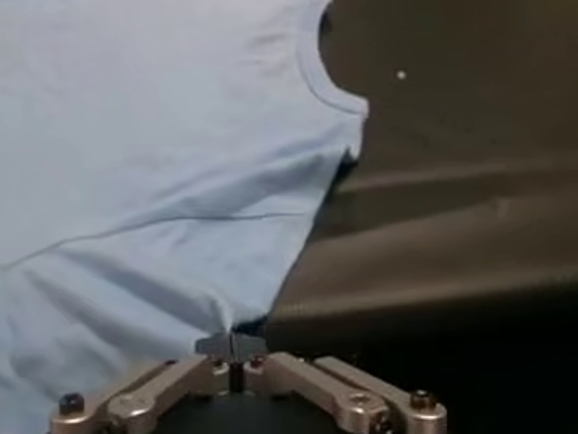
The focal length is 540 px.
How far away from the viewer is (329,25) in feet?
1.487

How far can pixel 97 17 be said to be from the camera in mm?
459

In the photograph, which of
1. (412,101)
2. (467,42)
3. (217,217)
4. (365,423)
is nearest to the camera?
(365,423)

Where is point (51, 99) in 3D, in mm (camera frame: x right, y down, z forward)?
(-180, -89, 382)

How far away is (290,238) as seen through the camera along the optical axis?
0.994 feet

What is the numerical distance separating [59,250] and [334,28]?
29.1 cm

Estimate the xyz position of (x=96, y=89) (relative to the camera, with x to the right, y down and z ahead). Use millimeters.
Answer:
(-147, -97, 390)

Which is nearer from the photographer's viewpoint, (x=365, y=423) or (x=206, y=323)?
(x=365, y=423)

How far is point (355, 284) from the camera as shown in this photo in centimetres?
28.7

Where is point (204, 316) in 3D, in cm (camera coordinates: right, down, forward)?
(-4.2, 4.9, 26.2)

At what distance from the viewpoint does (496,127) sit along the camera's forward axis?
0.371 meters

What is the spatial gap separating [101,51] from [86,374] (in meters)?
0.287

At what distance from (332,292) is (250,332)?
0.159ft

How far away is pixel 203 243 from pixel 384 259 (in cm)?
9.9

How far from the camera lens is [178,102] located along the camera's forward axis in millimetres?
380

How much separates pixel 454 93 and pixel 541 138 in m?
0.065

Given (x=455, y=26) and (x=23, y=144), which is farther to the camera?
(x=455, y=26)

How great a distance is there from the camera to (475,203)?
327 mm

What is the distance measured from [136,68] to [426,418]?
1.137 feet

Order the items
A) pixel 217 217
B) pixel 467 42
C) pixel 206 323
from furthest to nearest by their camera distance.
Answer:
pixel 467 42
pixel 217 217
pixel 206 323

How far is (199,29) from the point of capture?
0.445 metres

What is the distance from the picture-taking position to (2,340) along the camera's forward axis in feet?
0.814

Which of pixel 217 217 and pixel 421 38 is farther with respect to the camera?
pixel 421 38
